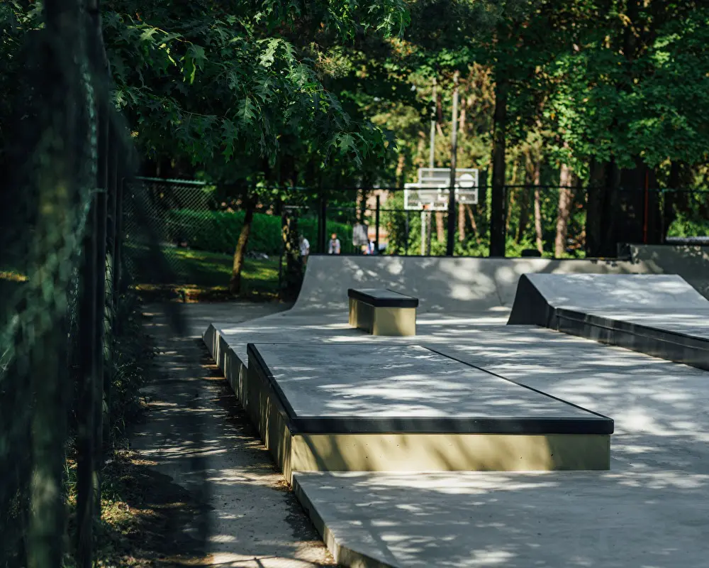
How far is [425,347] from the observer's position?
13016 millimetres

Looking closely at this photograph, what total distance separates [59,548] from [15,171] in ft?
3.35

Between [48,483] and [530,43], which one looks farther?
[530,43]

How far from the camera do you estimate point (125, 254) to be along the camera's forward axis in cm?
240

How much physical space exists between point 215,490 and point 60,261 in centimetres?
459

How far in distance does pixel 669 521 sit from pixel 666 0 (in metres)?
21.2

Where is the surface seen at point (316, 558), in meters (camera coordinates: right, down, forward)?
(-0.20, 1.46, 5.21)

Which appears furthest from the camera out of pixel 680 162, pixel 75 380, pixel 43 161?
pixel 680 162

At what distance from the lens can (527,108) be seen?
2602 cm

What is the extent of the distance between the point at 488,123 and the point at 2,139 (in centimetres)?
5114

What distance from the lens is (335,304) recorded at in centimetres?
2238

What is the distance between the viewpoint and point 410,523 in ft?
17.8

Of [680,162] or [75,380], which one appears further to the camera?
[680,162]

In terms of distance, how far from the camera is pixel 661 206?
27.7 meters

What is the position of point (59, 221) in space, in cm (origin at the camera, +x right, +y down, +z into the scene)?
(-73, -15, 242)

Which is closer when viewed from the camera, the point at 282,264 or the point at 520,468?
the point at 520,468

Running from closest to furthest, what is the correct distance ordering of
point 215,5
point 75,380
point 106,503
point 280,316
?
point 106,503 < point 75,380 < point 215,5 < point 280,316

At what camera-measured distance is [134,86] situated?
6840mm

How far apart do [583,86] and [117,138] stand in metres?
22.0

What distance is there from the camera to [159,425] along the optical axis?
913 centimetres

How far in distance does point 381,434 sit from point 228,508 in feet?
3.73

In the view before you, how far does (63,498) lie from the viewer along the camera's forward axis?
2711 mm

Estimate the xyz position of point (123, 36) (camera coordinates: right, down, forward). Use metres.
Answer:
(-1.50, -1.60, 6.36)
